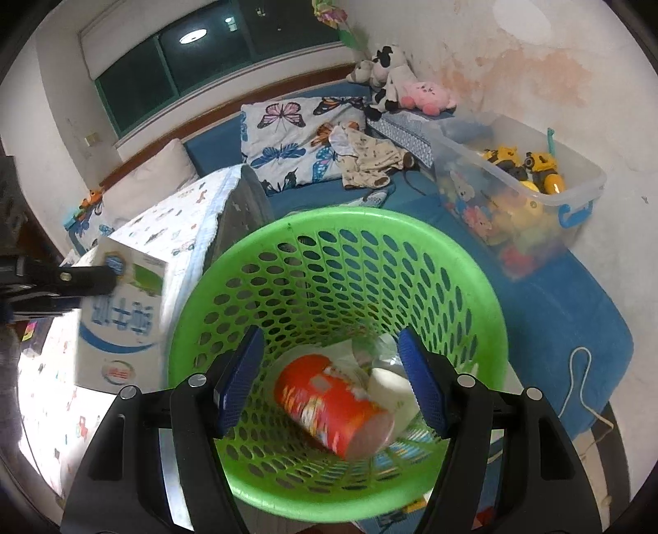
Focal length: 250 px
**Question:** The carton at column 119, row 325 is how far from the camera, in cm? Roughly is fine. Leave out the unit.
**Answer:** 12

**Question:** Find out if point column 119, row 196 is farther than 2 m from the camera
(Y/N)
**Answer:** N

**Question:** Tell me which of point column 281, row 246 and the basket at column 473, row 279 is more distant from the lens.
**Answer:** point column 281, row 246

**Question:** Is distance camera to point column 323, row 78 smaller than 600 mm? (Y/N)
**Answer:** N

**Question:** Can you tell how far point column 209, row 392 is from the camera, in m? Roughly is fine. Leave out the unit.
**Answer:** 0.07

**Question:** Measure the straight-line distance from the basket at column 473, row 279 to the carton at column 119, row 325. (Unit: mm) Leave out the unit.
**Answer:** 256

